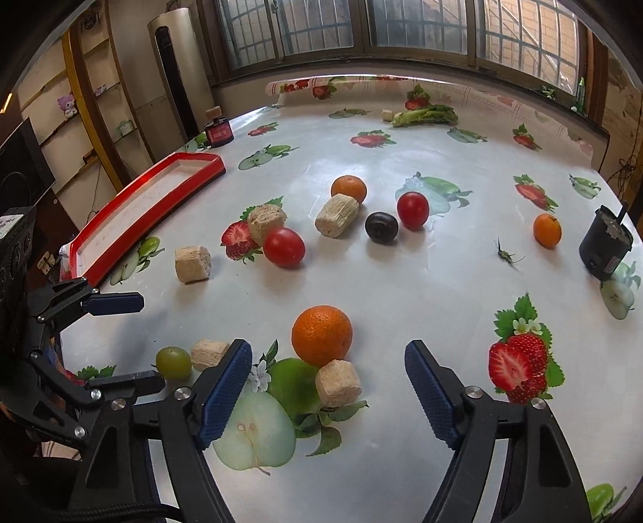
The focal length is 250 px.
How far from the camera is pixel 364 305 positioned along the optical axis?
174 millimetres

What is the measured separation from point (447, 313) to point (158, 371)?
8.33 inches

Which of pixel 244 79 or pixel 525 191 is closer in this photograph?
pixel 525 191

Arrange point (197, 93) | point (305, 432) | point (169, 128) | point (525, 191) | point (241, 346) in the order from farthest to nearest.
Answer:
point (169, 128) > point (197, 93) > point (525, 191) > point (305, 432) > point (241, 346)

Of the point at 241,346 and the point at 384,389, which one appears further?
the point at 384,389

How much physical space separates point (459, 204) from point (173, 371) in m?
0.303

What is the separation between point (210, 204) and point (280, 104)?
531 millimetres

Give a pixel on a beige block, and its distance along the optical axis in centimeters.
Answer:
(337, 381), 12.2 centimeters

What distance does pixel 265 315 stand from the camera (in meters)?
0.178

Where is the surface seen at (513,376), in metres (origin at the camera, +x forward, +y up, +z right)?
(0.122, -0.067, 0.124)

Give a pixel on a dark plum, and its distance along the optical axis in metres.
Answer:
[381,227], 0.198 metres

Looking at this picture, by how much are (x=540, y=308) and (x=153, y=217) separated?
44.5 cm

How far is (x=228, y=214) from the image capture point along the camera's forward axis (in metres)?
0.268

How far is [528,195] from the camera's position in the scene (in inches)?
9.33

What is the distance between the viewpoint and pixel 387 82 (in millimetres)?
459

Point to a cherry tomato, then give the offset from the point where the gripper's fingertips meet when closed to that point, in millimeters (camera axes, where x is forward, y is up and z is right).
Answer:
(412, 209), offset (69, 94, 72)

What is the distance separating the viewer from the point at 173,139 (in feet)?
5.560

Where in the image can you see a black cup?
(605,245)

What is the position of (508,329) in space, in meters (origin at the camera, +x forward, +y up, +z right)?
(0.143, -0.038, 0.132)

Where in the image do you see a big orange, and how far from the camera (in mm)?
[321, 334], 132 mm

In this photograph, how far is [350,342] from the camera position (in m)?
0.140

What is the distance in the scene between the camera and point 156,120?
1468mm

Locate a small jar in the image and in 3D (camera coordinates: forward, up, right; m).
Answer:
[218, 133], at (0.430, 0.310, -0.237)
